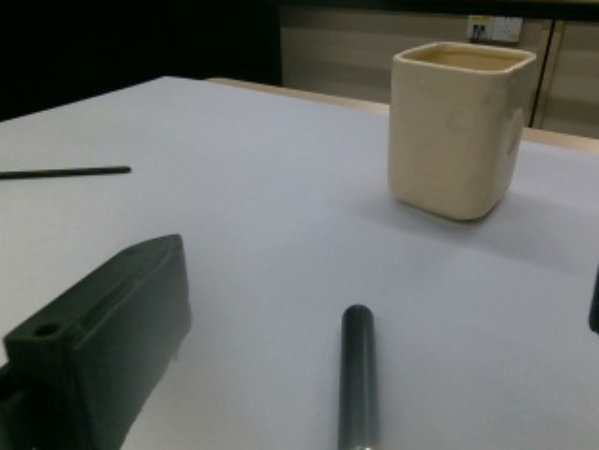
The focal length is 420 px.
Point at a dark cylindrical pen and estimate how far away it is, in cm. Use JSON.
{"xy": [357, 361], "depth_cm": 18.5}
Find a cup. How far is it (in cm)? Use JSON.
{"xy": [462, 82], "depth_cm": 24.9}
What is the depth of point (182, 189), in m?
0.352
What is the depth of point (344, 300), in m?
0.237
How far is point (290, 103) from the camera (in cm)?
55.3
